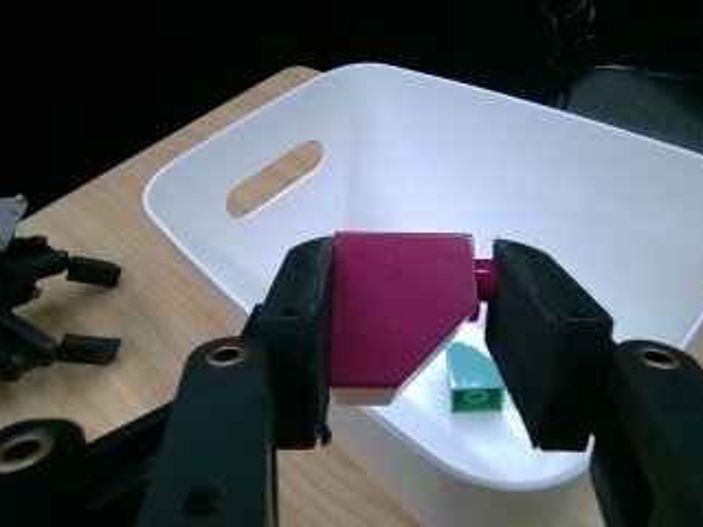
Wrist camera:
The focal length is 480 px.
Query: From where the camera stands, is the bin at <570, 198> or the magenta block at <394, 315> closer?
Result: the magenta block
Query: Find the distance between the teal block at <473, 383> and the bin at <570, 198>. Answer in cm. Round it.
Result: 12 centimeters
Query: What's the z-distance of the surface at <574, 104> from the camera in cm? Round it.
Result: 159 centimeters
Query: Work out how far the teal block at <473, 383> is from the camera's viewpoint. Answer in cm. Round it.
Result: 27 centimeters
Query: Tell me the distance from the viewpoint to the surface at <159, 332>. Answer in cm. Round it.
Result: 39 centimeters
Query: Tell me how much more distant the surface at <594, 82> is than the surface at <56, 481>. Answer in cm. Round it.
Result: 160 centimeters
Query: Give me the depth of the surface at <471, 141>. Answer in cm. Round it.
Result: 29 centimeters
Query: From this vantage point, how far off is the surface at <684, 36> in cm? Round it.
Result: 139 centimeters
